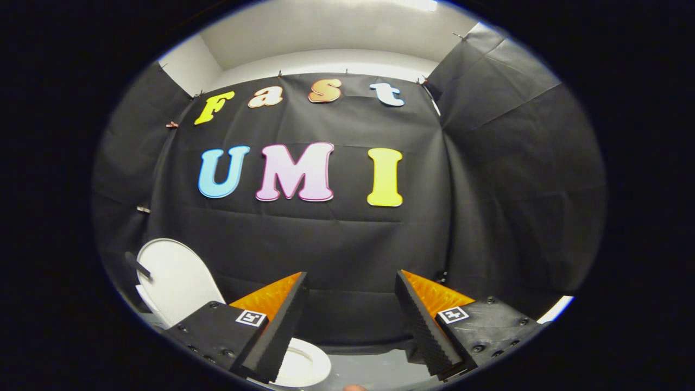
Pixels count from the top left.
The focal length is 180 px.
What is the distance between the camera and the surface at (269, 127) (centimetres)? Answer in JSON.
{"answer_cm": 82.3}
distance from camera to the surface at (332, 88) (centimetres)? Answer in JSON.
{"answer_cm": 91.2}
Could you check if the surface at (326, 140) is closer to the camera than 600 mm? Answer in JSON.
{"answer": false}
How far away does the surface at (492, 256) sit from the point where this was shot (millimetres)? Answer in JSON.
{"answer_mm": 562}
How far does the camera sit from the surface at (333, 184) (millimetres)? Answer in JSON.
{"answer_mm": 772}
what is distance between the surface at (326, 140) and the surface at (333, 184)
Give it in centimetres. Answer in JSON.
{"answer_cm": 26.4}
